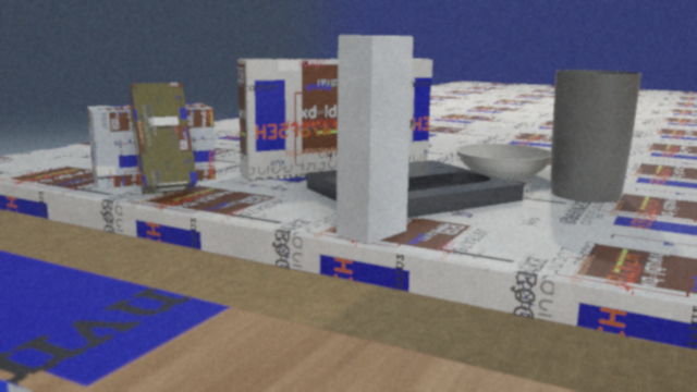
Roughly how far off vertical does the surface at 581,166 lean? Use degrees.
About 4°
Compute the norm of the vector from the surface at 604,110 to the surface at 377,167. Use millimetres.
About 235mm
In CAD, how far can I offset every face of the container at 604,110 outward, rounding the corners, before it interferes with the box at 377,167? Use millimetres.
About 184mm
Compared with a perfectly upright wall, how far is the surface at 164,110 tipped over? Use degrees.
About 29°
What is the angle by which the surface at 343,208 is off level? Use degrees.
About 90°
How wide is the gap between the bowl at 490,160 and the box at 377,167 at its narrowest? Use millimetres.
About 189mm
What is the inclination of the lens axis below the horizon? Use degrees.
About 14°
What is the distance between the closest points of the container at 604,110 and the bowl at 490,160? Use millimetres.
About 18mm
